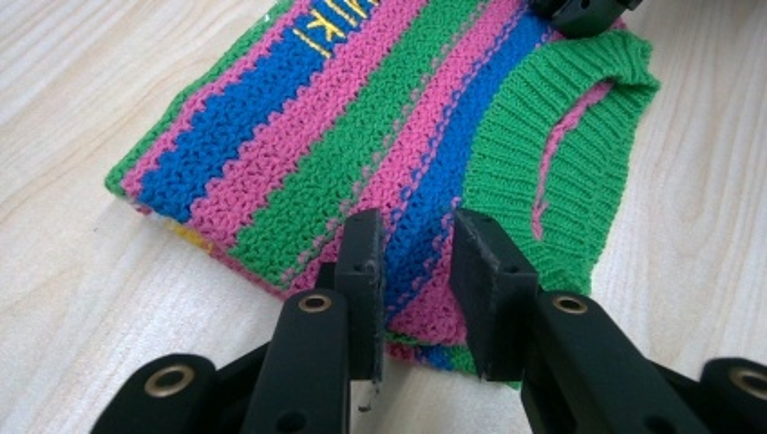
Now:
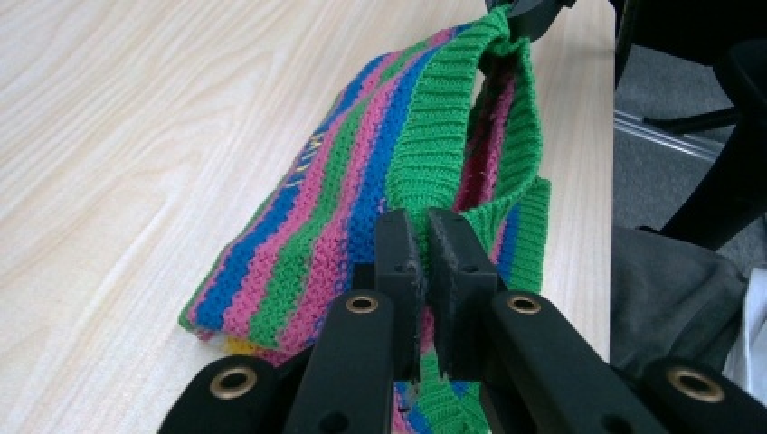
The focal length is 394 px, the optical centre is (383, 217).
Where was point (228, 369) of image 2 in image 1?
on the gripper
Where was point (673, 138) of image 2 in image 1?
out of view
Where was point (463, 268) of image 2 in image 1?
on the gripper
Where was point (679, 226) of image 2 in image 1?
out of view
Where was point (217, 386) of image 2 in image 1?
on the gripper
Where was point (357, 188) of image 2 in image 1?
moved
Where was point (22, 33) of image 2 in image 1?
out of view
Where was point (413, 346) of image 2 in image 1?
on the gripper
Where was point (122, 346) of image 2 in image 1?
[181, 302]
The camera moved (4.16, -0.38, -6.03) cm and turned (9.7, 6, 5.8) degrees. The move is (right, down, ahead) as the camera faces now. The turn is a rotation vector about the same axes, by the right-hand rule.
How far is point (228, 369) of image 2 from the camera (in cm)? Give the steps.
In image 1: it moves with the camera, so can't triangulate
Estimated depth ≈ 6.0 cm
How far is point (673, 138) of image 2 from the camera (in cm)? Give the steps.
In image 1: out of view, so can't triangulate
Estimated depth ≈ 147.5 cm
